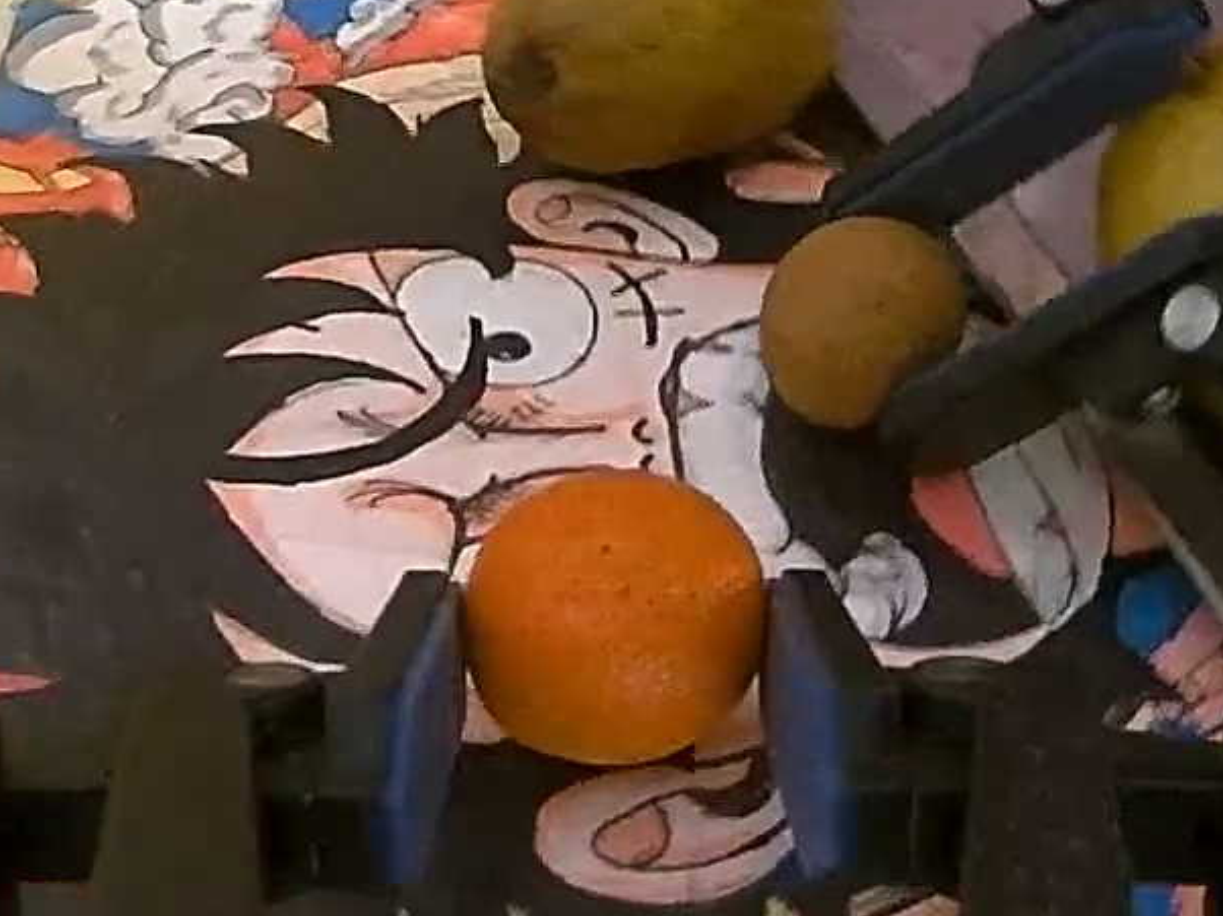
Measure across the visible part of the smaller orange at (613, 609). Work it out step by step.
Real size: about 3.2 cm
Edges: (613, 474), (613, 764)
Size in the image = 764 - 474 = 290 px
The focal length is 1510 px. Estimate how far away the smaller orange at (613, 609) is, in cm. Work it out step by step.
Distance from the camera = focal length * real size / size in the image = 1510 * 3.2 / 290 = 16.7 cm
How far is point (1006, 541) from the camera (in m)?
0.194
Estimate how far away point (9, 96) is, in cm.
27.8
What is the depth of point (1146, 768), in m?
0.102
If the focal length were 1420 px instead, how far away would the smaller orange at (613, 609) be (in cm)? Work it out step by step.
Distance from the camera = focal length * real size / size in the image = 1420 * 3.2 / 290 = 15.7 cm
